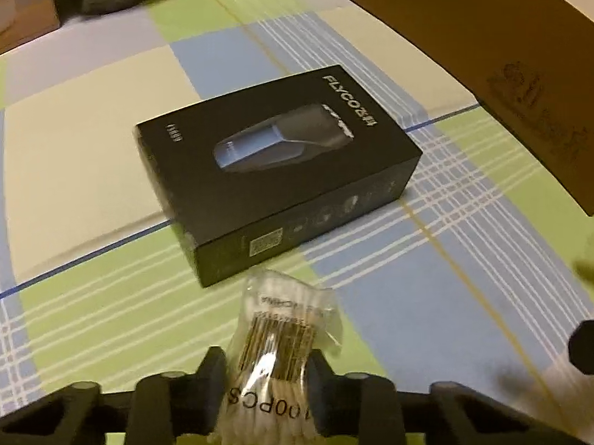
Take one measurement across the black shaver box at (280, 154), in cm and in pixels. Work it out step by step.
Physical size ≈ 8.7 cm
Opposite edges: (249, 87), (317, 236)
Apparent size = √((317 − 249)² + (236 − 87)²) = 164 px
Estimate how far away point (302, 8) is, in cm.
34.8
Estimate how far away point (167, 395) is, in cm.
9.4
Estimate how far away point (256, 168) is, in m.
0.181
